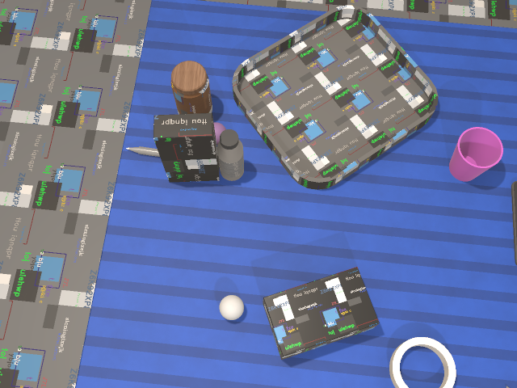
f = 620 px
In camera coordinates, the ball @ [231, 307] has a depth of 97.6 centimeters.
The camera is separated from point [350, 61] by 117.6 centimeters.
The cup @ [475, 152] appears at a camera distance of 108.9 centimeters.
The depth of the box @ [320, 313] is 95.3 centimeters.
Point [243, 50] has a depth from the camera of 118.6 centimeters.
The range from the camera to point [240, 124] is 113.1 centimeters.
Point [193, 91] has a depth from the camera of 102.3 centimeters.
